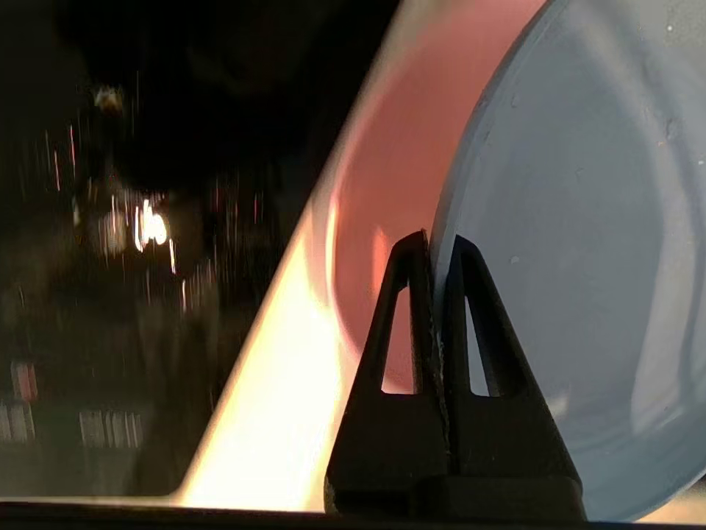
Does this frame include the pink plate?
=> Yep
Does the blue plate at (631, 258) appear deeper in the image than the spot at (339, 336)? Not visible? Then just say "NOT_FOUND".
=> Nope
i need the depth for the spot at (365, 165)
=> 0.161 meters
